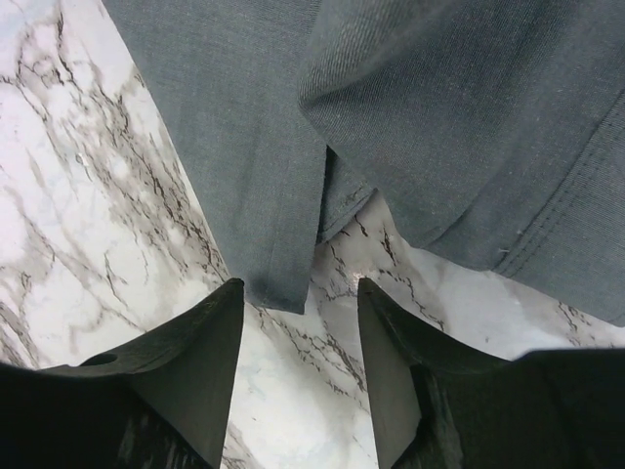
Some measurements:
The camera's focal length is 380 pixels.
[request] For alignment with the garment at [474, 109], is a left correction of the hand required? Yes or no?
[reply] no
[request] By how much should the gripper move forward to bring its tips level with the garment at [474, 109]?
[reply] roughly 19 millimeters
